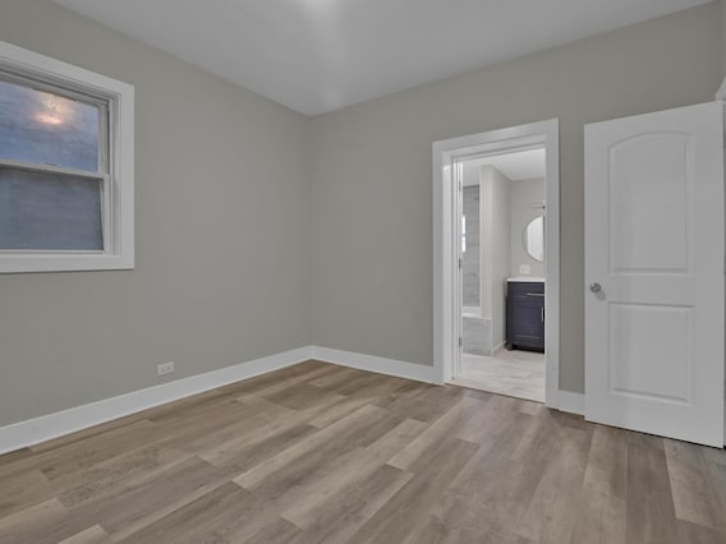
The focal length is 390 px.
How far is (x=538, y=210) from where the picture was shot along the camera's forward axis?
5.85m

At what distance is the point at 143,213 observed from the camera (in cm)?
293

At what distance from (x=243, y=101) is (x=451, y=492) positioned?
3.55 m

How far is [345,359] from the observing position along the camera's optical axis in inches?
162

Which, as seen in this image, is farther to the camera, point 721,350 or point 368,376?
point 368,376

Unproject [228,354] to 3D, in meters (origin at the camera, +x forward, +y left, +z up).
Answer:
(3.55, 1.23, -0.75)

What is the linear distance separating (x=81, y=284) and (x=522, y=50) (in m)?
3.58

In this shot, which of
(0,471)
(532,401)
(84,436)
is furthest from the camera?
(532,401)

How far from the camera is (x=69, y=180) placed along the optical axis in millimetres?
2608

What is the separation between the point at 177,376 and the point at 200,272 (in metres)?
0.86

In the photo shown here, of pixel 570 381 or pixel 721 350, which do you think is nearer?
pixel 721 350

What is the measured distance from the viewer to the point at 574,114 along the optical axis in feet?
9.23

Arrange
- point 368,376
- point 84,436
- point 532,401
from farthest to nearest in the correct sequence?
point 368,376
point 532,401
point 84,436

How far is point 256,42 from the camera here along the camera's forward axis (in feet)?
9.54

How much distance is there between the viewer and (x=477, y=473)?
2.04 m

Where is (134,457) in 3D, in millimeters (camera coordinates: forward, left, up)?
(2230, 1300, -1060)

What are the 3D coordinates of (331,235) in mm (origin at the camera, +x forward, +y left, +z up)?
(4243, 342, 398)

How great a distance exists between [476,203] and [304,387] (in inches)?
158

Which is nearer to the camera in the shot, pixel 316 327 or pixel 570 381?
pixel 570 381

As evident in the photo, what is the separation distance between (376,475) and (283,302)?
238 cm

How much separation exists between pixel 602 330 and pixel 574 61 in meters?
1.95

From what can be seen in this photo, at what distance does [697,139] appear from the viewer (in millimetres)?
2327

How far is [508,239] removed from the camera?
19.4 ft
